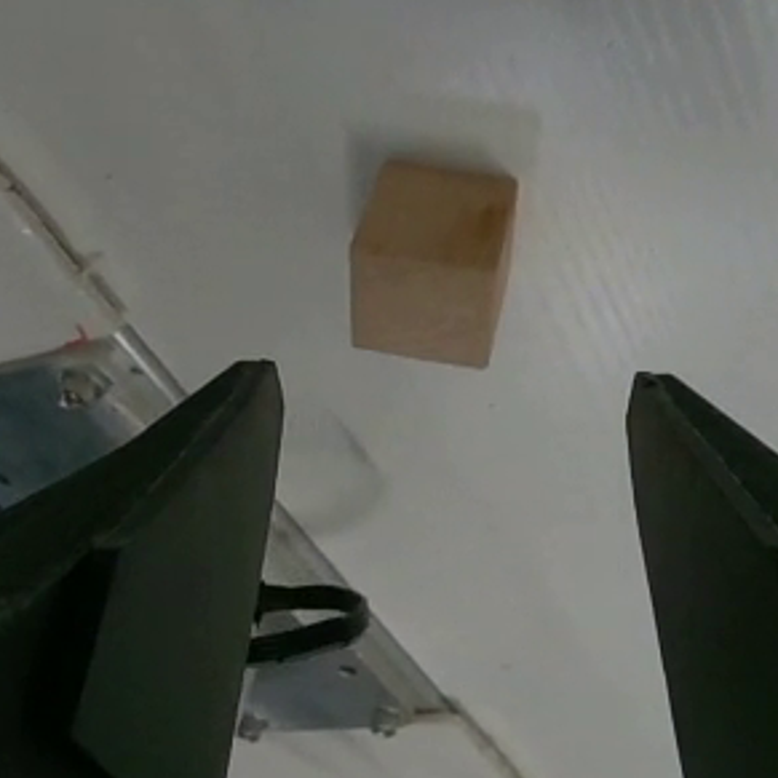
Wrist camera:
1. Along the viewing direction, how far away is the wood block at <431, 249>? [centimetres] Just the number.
21.2
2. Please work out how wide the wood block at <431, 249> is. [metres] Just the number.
0.032
